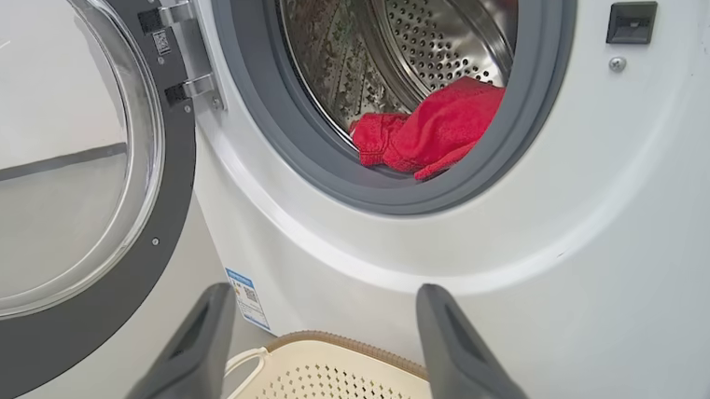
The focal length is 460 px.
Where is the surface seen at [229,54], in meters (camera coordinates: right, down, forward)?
(-0.135, -0.154, 0.502)

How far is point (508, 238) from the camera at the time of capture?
39.0cm

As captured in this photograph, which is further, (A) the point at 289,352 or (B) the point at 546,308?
(A) the point at 289,352

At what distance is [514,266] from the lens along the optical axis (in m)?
0.391

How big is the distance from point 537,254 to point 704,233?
0.364ft

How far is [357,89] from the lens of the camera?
76.5cm

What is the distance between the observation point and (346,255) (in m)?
0.530

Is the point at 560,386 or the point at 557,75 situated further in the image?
the point at 560,386

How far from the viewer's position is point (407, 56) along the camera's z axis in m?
0.785

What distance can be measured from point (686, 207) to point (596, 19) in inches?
4.81

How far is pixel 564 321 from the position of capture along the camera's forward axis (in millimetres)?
370

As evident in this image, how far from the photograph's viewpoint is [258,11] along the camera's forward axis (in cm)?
50.7

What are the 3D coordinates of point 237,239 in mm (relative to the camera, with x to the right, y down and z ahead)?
(-170, 57, 644)

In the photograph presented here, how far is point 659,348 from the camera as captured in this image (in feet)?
1.087

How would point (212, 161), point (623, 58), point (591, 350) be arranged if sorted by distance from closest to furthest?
point (623, 58)
point (591, 350)
point (212, 161)

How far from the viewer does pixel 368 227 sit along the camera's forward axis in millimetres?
492

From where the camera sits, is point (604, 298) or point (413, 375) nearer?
point (604, 298)

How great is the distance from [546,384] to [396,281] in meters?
0.170

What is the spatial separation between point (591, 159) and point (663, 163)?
4.7cm

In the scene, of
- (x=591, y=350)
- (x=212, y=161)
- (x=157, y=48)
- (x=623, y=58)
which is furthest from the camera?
(x=212, y=161)

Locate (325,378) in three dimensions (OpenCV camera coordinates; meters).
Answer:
(-0.039, 0.237, 0.575)

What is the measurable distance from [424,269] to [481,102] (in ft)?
0.555

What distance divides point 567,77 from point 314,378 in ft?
1.477
